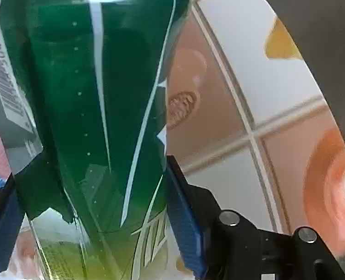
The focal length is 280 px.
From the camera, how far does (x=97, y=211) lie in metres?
0.088

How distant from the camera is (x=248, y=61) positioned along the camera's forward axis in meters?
0.150

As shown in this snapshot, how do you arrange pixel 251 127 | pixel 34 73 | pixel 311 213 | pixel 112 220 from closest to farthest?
pixel 34 73
pixel 112 220
pixel 311 213
pixel 251 127

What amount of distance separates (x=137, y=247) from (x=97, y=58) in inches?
2.75

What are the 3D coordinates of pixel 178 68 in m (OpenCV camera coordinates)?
(0.005, -0.045, 0.178)

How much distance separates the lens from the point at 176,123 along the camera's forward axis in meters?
0.177

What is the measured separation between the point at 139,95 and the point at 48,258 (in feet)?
0.237

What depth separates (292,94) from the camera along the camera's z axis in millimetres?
139

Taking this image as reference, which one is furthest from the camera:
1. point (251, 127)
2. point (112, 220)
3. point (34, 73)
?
point (251, 127)

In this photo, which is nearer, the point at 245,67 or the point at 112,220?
the point at 112,220

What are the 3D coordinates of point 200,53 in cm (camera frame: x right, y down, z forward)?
(1.8, -5.1, 16.7)

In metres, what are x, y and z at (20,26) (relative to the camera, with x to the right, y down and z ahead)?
(-0.036, -0.027, 0.057)

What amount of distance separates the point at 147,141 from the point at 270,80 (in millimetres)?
88

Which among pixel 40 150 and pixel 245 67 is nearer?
pixel 40 150

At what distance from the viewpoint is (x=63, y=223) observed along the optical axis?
0.288ft

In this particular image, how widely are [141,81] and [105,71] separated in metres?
0.011

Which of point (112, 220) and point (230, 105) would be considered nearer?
point (112, 220)

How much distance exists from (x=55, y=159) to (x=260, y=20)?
137 millimetres

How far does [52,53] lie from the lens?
6.2cm

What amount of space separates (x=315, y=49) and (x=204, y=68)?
69 mm

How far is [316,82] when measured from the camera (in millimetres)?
140

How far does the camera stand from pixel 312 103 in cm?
13.5

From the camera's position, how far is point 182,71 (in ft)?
0.577
